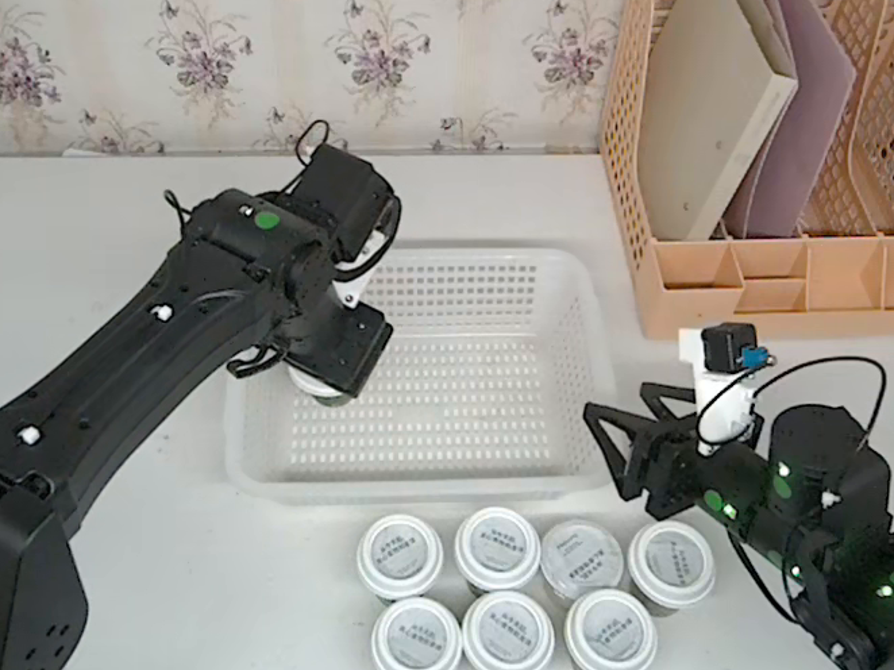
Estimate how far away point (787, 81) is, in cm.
87.9
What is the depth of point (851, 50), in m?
1.082
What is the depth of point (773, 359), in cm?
66.9
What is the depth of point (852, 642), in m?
0.592
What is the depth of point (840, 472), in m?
0.578
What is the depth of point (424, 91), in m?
1.211
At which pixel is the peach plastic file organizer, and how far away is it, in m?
(767, 114), 0.901 m
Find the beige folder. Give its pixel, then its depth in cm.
(720, 46), 95.9 cm
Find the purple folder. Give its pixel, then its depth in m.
(773, 189), 1.054 m
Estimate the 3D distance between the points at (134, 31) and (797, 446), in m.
0.861
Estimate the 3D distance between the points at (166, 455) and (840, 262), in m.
0.732
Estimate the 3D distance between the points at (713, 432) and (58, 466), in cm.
45.2
